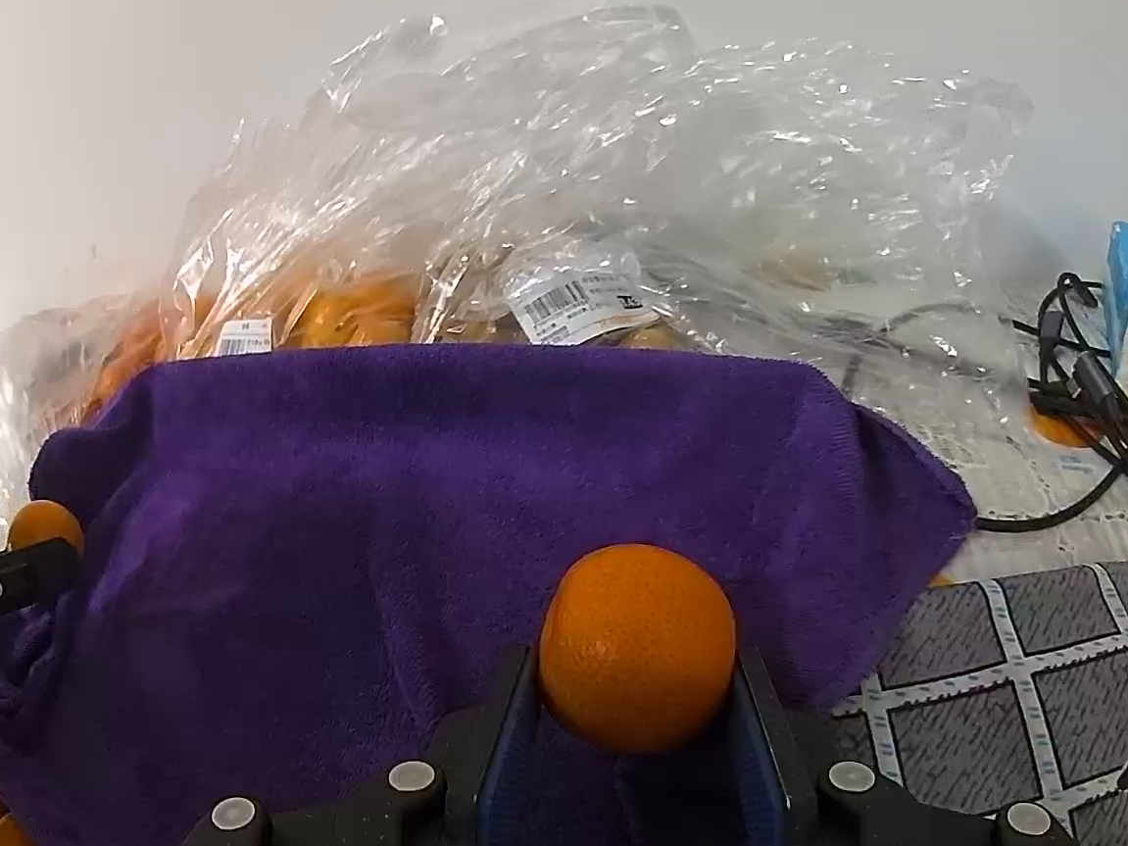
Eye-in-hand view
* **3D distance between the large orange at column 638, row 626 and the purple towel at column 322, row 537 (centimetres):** 14.0
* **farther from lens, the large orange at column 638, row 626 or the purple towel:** purple towel
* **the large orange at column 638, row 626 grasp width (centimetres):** 3.5
